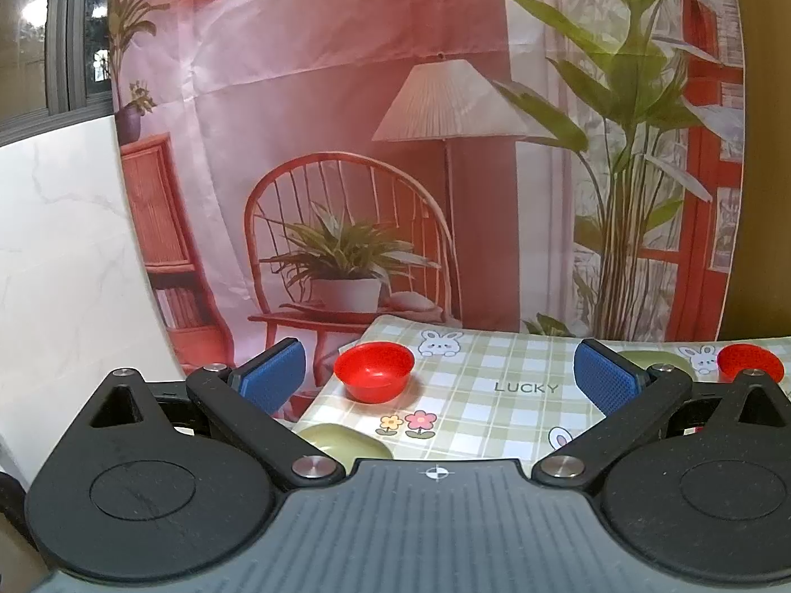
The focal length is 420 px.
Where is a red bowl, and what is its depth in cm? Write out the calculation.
Location: (375, 371)
Edges: (334, 372), (410, 372)
Size in pixels = 410 − 334 = 76 px
Real size ≈ 11.7 cm
Distance from the camera = focal length × real size ÷ size in pixels = 420 × 11.7 ÷ 76 = 64.7 cm
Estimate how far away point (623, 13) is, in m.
0.545
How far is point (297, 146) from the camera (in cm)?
75.6
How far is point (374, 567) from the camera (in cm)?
3.8
